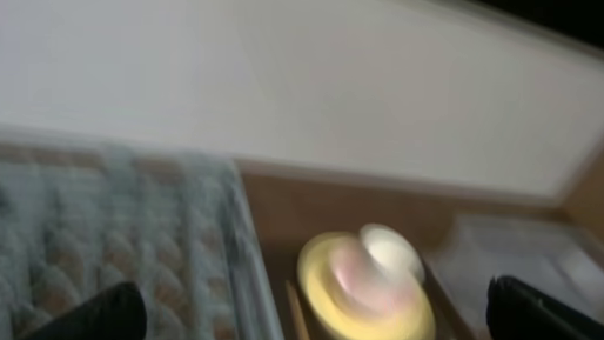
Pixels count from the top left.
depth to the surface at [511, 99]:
0.79 m
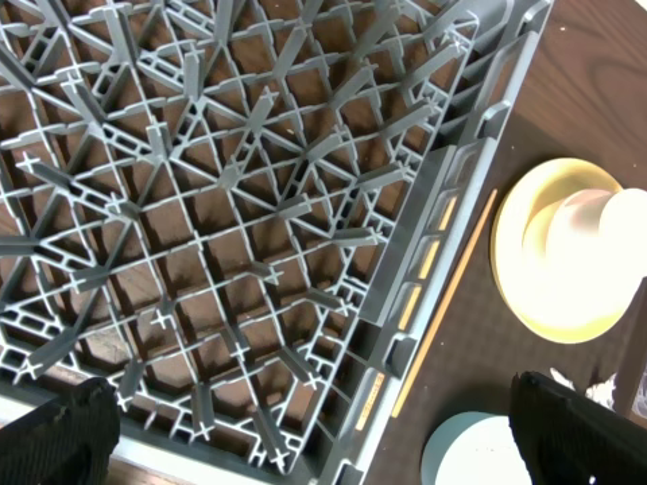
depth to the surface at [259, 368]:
0.36 m
